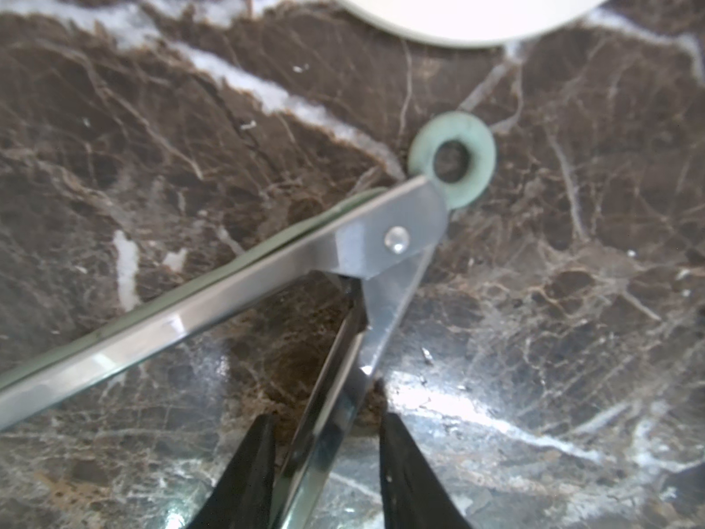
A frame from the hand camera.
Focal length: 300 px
Operator: How far off is point (602, 232) from whoever took this picture in inches? Digits only.
Robot: 4
Operator: What is the depth value of point (119, 135) in inches? Digits only.
Robot: 3
Operator: Tell me how far it is between point (191, 453) and point (602, 232). I need it in inches. Digits only.
Robot: 6
Operator: Distance between point (335, 259) and point (384, 439) please
I need it in inches. Digits only.
Robot: 2
